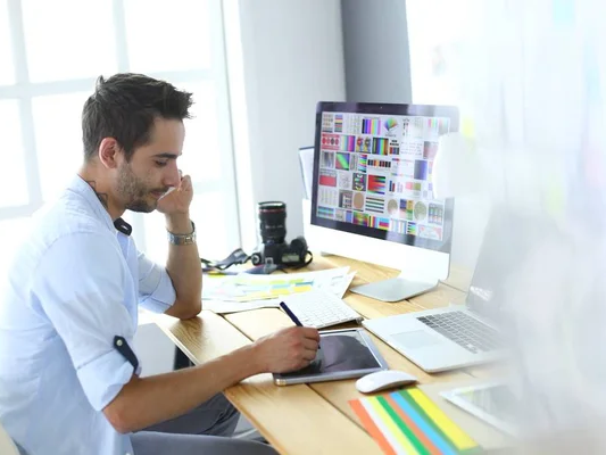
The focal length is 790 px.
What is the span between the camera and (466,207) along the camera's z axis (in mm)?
408

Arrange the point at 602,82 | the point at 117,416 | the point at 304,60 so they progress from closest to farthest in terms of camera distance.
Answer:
the point at 602,82 < the point at 117,416 < the point at 304,60

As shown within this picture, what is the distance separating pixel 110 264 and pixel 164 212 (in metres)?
0.56

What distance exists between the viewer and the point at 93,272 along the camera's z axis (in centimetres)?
128

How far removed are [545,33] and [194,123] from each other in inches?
100

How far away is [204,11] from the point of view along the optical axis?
2734mm

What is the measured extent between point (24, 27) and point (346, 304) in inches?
56.5

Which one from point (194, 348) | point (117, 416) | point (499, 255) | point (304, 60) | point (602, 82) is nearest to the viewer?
point (602, 82)

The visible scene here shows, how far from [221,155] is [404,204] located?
1138 mm

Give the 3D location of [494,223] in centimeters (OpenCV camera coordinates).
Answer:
(8, 0, 31)

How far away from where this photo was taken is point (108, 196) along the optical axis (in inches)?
59.9

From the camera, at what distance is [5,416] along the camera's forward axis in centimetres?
142

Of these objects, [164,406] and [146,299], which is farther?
[146,299]

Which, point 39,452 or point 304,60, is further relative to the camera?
point 304,60

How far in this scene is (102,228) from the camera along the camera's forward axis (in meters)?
1.38

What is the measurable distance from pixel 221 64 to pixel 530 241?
2567 mm

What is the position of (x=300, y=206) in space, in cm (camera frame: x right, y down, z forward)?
(-1, -7, 274)

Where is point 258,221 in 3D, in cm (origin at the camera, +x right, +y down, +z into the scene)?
(-13, -2, 224)

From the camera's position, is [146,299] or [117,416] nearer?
[117,416]

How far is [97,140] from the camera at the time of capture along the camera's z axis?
1489 mm

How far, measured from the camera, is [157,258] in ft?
8.97

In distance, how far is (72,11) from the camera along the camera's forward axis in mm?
2556

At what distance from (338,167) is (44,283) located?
0.91 metres
